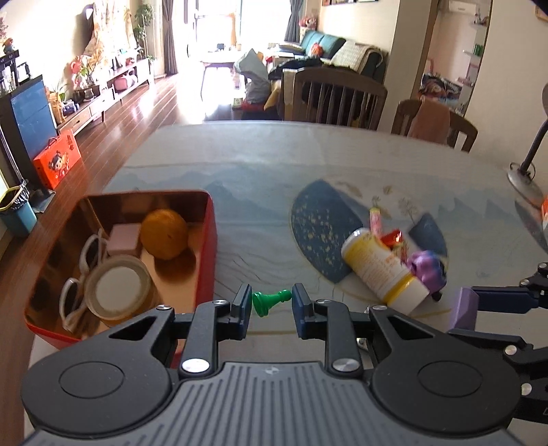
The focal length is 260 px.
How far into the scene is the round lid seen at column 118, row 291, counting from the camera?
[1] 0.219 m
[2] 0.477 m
1
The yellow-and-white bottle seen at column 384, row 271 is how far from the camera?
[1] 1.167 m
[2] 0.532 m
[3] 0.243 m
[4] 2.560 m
3
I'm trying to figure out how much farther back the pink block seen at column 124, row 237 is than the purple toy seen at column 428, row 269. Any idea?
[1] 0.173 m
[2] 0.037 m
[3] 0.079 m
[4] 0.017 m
2
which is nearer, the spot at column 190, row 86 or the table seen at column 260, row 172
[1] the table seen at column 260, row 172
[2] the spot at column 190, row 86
1
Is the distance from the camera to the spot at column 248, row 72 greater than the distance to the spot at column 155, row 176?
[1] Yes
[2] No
1
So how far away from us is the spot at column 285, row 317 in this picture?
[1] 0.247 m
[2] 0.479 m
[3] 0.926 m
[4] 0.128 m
1
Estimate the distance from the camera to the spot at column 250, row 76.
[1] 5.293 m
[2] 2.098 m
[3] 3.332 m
2
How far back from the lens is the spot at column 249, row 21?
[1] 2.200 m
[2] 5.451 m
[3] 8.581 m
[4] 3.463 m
4
